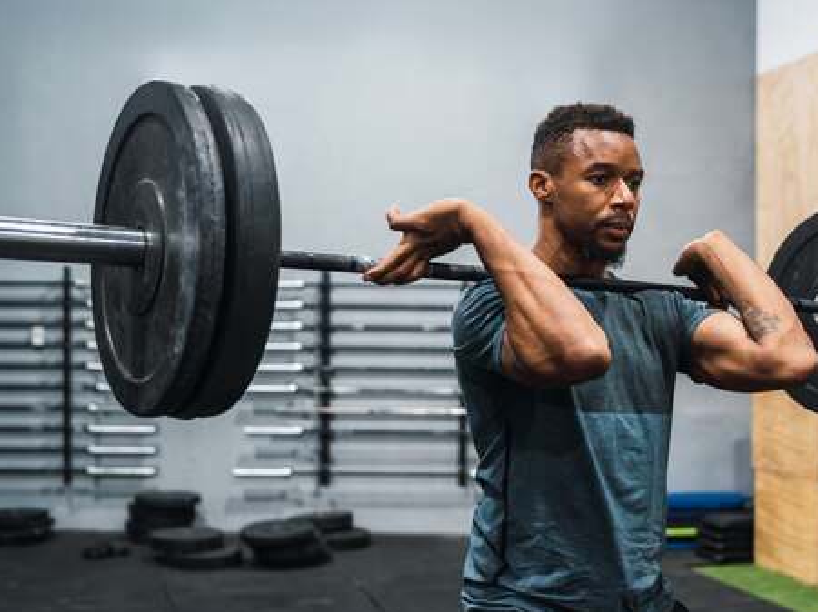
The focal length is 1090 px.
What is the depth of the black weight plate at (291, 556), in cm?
484.6
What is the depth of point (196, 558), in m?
4.773
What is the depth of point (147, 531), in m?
5.277
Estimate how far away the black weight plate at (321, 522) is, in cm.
540.0
